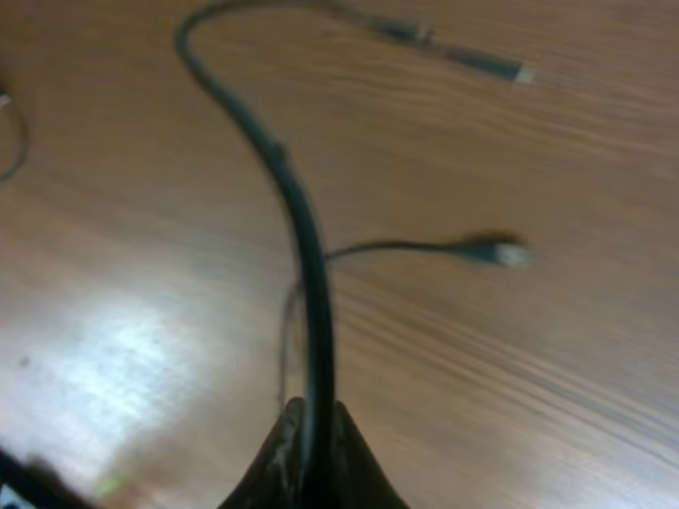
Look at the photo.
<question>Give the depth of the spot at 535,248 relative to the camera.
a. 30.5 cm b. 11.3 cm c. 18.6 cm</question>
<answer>a.</answer>
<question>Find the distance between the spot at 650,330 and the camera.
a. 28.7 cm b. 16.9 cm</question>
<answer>a.</answer>
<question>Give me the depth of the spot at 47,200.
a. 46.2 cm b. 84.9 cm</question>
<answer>a.</answer>
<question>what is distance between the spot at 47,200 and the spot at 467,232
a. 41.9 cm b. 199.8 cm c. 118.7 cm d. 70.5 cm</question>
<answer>a.</answer>
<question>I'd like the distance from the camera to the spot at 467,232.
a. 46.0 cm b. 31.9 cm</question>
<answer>b.</answer>
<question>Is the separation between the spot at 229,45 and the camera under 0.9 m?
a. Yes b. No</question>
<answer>a.</answer>
